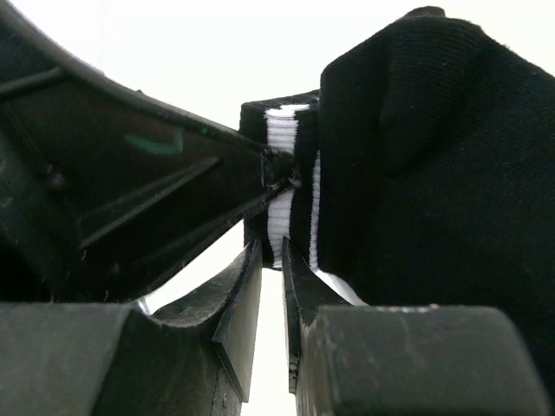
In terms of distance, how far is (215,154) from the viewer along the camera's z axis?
10.7cm

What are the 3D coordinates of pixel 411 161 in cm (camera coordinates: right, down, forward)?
(3.8, -1.3, 10.2)

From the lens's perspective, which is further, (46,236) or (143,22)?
(143,22)

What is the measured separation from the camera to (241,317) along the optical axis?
88mm

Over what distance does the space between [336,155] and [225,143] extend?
0.039 m

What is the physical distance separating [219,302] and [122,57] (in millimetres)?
428

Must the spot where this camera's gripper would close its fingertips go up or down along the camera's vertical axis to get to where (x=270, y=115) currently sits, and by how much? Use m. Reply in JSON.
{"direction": "up", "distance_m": 0.050}

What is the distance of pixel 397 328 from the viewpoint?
1.28 inches

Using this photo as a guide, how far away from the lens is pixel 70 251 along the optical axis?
8.5cm

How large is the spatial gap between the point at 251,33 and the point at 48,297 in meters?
0.169

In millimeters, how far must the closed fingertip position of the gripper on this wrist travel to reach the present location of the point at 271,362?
84

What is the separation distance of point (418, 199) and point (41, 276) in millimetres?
102

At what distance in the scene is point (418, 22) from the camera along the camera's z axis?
0.281ft

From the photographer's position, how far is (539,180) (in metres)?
0.084

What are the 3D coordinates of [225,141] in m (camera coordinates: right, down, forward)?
(-0.019, -0.020, 0.108)

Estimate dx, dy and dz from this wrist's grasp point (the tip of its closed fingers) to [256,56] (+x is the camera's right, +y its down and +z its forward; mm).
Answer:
(-11, -102, 41)

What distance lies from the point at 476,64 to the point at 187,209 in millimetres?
90

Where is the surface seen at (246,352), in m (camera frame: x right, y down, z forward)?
(-0.011, 0.043, 0.100)

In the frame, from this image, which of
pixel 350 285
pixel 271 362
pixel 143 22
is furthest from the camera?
pixel 143 22

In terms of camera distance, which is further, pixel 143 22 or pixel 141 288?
pixel 143 22

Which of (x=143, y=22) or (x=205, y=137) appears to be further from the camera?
(x=143, y=22)

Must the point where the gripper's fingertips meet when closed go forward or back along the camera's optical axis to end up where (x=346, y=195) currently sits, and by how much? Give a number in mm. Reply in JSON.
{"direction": "back", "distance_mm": 28}

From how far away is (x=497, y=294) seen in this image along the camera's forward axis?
0.092 metres

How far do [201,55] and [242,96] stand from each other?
0.225 ft

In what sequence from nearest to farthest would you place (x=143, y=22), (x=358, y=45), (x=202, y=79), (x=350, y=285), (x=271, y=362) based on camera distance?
(x=358, y=45) → (x=350, y=285) → (x=271, y=362) → (x=202, y=79) → (x=143, y=22)

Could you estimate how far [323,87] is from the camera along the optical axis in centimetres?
11.1

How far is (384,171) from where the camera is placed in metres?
0.110
